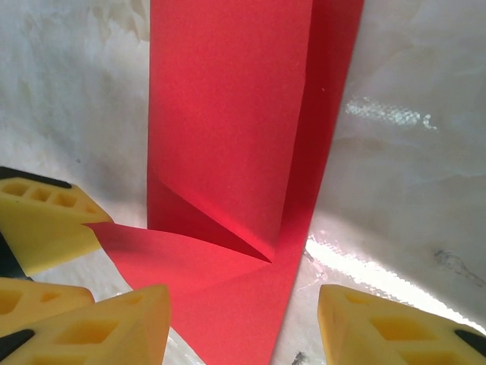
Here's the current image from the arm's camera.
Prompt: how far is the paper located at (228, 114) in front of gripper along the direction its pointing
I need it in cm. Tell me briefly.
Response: It's 5.8cm.

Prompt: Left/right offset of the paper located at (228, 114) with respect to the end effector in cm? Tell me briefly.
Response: It's 0.7cm to the left.

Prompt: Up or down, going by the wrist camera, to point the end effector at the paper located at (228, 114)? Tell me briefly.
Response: Looks like up.

